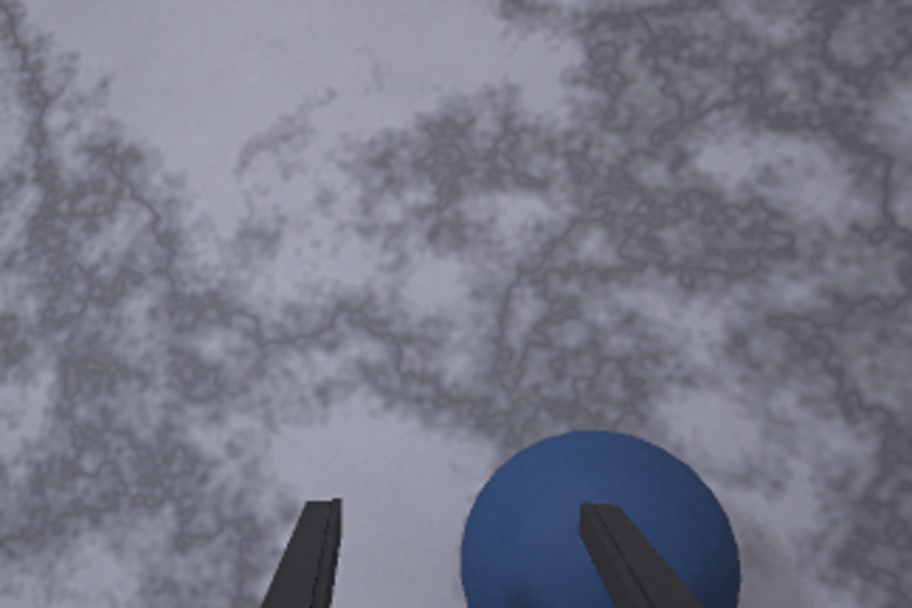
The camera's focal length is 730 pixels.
how far is the hand from the ball at 553,575 at the finger tips
(Unit: millimetres)
37 mm
